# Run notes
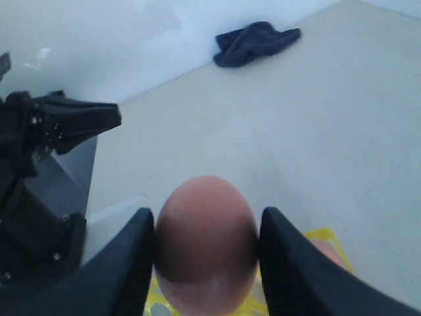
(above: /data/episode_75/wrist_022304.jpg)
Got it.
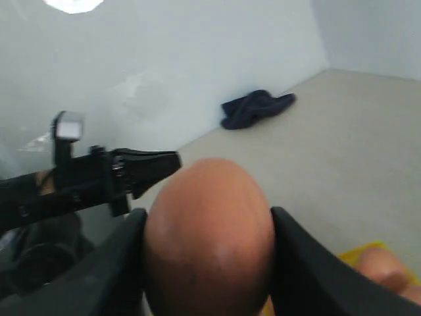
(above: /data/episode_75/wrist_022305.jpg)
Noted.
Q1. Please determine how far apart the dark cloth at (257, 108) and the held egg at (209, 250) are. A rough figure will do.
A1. 31 inches.

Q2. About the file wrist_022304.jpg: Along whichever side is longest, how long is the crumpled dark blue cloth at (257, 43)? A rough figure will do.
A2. 8 inches.

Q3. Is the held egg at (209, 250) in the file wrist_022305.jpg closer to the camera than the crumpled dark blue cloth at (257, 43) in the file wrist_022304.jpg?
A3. Yes.

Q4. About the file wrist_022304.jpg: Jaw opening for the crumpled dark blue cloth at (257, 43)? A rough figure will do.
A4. 3 inches.

